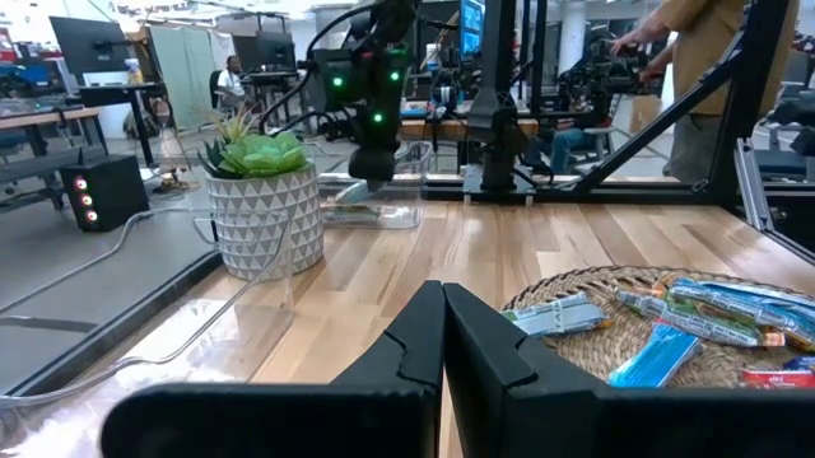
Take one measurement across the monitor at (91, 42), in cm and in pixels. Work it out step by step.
True size: about 58.6 cm
Edge pixels: (61, 46), (125, 39)
Size in pixels = sqrt((125 - 61)^2 + (46 - 39)^2) = 64 px
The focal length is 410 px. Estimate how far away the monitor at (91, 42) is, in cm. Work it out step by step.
Depth = focal length * true size / size in pixels = 410 * 58.6 / 64 = 375.4 cm
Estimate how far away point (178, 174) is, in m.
4.477
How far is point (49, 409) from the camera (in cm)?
31.9
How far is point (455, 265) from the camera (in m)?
0.527
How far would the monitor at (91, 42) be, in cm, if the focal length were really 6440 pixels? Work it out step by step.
Depth = focal length * true size / size in pixels = 6440 * 58.6 / 64 = 5896.6 cm
